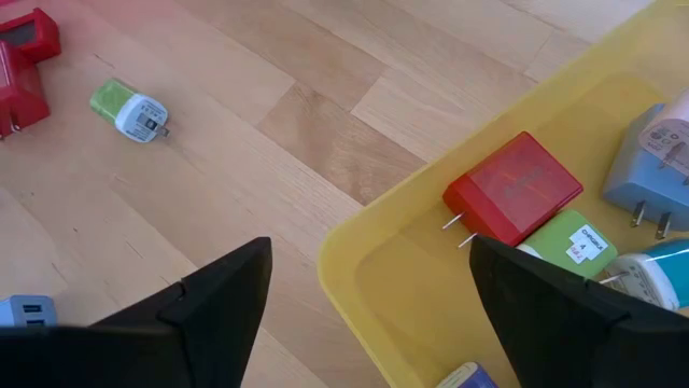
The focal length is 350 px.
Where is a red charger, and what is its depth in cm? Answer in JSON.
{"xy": [506, 197], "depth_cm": 18.2}
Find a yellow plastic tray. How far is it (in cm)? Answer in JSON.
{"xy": [393, 265], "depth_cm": 20.6}
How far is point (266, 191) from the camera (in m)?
0.227
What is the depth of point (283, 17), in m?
0.271
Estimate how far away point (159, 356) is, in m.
0.053
